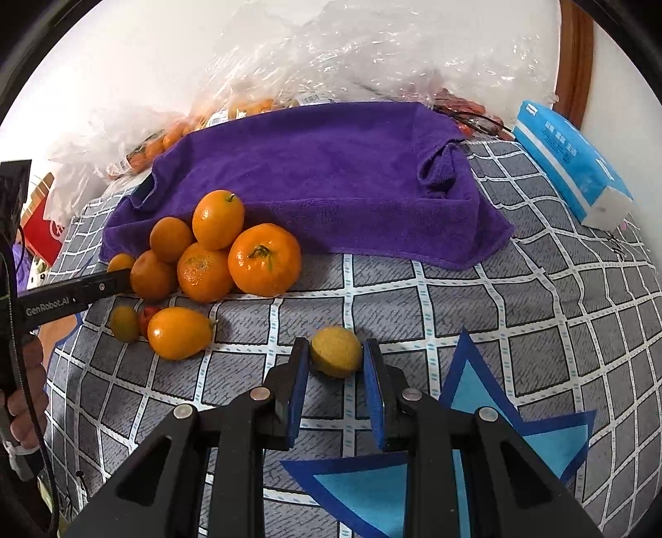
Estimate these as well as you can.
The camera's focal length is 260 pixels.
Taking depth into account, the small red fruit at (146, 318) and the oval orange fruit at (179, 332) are 1.6 in apart.
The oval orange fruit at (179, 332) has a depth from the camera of 4.8 in.
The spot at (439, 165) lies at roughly 6.5 in from the camera.
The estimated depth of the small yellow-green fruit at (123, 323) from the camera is 5.3 in.
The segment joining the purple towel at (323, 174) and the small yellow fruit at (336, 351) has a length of 6.6 in.
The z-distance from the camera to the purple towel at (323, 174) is 8.5 in.
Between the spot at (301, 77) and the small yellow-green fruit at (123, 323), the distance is 13.5 in.
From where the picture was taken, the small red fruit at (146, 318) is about 5.3 in away.
